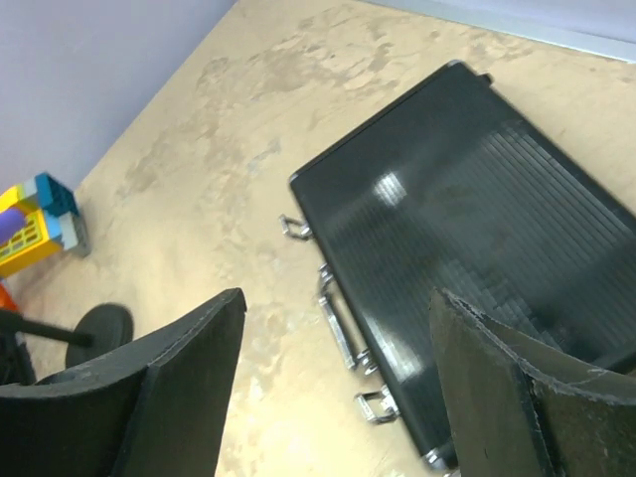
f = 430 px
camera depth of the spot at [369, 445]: 351 mm
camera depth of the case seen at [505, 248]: 300 mm
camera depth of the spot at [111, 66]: 777 mm
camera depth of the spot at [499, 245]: 303 mm
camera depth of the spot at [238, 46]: 727 mm
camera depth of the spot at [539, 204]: 301 mm
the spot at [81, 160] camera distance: 823 mm
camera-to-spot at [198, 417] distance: 102 mm
